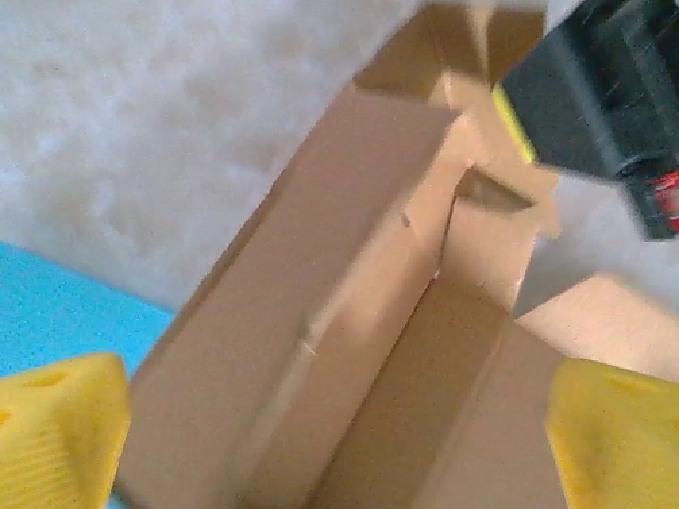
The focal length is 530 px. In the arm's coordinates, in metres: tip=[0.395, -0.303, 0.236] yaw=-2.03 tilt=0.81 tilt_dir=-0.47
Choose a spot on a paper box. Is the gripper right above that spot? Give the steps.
Paper box: at (315, 307)
Spot straight below the gripper: (334, 383)
Gap right in the picture ≈ -0.006 m
Gap up in the picture ≈ 0.021 m
Picture right, in the arm's axes = (cos(yaw), sin(yaw)) = (cos(-2.03), sin(-2.03)) = (-0.443, -0.896)
Picture up, in the arm's axes = (-sin(yaw), cos(yaw)) = (0.896, -0.443)
Move = gap right × picture right + gap up × picture up = -0.006 × (-0.443, -0.896) + 0.021 × (0.896, -0.443) = (0.021, -0.004) m
Target = tip + move = (0.395, -0.303) + (0.021, -0.004) = (0.416, -0.307) m
Distance to move = √(0.021² + (-0.004)²) = 0.021 m
Lined up (within 0.02 m)? 0.021 ≥ 0.02, so no
